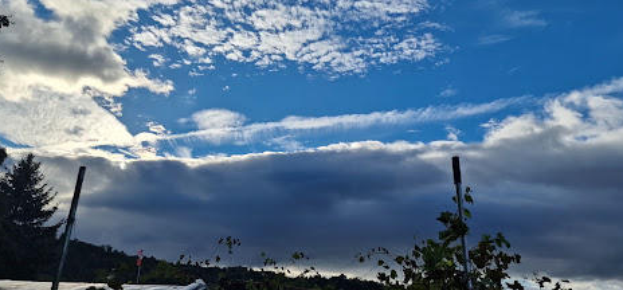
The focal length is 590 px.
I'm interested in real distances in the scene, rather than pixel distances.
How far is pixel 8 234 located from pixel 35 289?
31.0 metres

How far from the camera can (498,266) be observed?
14.8ft

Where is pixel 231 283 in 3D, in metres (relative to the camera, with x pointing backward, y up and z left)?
(-11.10, -2.59, 1.47)

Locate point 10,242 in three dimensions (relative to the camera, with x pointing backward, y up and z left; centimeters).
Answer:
(-3075, -491, 1518)

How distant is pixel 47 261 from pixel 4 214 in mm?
7135

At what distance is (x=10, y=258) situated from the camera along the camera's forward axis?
31048mm

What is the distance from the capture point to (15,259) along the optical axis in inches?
1229

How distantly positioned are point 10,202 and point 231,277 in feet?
97.9

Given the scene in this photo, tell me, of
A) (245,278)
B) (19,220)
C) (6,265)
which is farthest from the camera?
(19,220)

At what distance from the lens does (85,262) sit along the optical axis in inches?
1620

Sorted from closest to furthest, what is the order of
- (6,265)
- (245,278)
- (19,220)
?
(245,278)
(6,265)
(19,220)

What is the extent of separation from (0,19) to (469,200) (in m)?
23.1

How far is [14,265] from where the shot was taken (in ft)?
103

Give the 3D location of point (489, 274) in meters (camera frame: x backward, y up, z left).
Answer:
(-4.29, -0.96, -1.32)

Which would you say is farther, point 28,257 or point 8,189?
point 8,189

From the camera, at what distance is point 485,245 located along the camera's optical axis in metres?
4.32

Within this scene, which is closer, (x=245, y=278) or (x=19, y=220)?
(x=245, y=278)

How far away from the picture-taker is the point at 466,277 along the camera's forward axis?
3.92 metres

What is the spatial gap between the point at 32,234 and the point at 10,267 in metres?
8.13

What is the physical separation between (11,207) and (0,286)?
114ft

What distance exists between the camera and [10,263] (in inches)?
1229

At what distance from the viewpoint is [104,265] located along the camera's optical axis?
40039 mm
